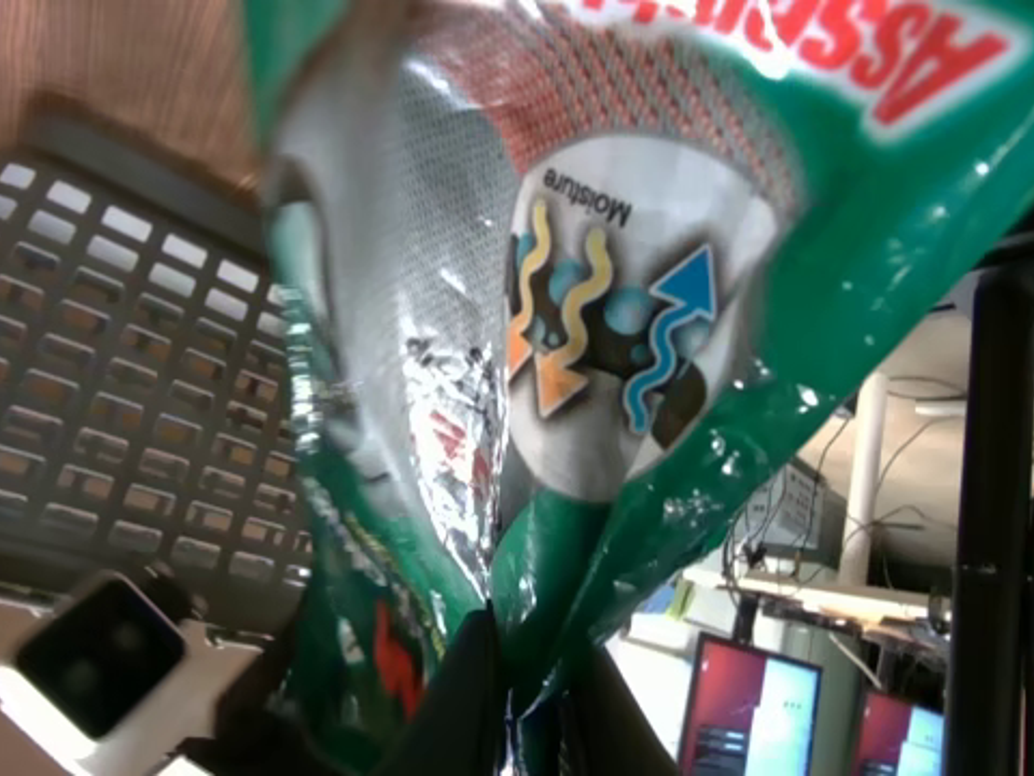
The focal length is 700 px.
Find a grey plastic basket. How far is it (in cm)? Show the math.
Location: (70, 438)
Opposite edges: (51, 591), (132, 152)
Size in pixels = √((132 − 51)² + (591 − 152)²) = 446 px
Actual size ≈ 27.0 cm
Distance from the camera = focal length × actual size ÷ size in pixels = 700 × 27.0 ÷ 446 = 42.4 cm
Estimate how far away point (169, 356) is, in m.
0.436
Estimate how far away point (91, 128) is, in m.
0.437
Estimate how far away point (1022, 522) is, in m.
0.270
